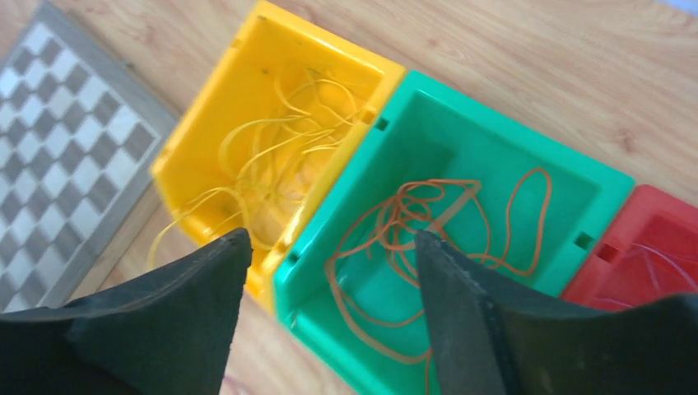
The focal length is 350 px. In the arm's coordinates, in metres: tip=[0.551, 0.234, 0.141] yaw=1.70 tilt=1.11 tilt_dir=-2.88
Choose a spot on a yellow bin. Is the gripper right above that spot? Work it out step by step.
Yellow bin: at (265, 119)
Going straight down, the gripper lands at: (382, 252)
Offset right in the picture ≈ -0.085 m
Offset up in the picture ≈ 0.102 m
Picture right, in the arm's axes = (cos(yaw), sin(yaw)) = (cos(1.70), sin(1.70)) = (-0.129, 0.992)
Picture up, in the arm's axes = (-sin(yaw), cos(yaw)) = (-0.992, -0.129)
Move = offset right · picture right + offset up · picture up = -0.085 · (-0.129, 0.992) + 0.102 · (-0.992, -0.129) = (-0.090, -0.097) m
New position = tip + move = (0.551, 0.234) + (-0.090, -0.097) = (0.461, 0.137) m
Distance to move = √((-0.090)² + (-0.097)²) = 0.132 m
Lined up (within 0.02 m)? 0.132 ≥ 0.02, so no
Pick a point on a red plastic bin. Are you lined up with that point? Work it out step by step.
Red plastic bin: at (638, 269)
Going straight down, the gripper lands at: (382, 252)
Offset right in the picture ≈ 0.155 m
Offset up in the picture ≈ -0.014 m
Picture right, in the arm's axes = (cos(yaw), sin(yaw)) = (cos(1.70), sin(1.70)) = (-0.129, 0.992)
Picture up, in the arm's axes = (-sin(yaw), cos(yaw)) = (-0.992, -0.129)
Move = offset right · picture right + offset up · picture up = 0.155 · (-0.129, 0.992) + (-0.014) · (-0.992, -0.129) = (-0.006, 0.156) m
New position = tip + move = (0.551, 0.234) + (-0.006, 0.156) = (0.545, 0.390) m
Distance to move = √((-0.006)² + 0.156²) = 0.156 m
Lined up (within 0.02 m)? 0.156 ≥ 0.02, so no
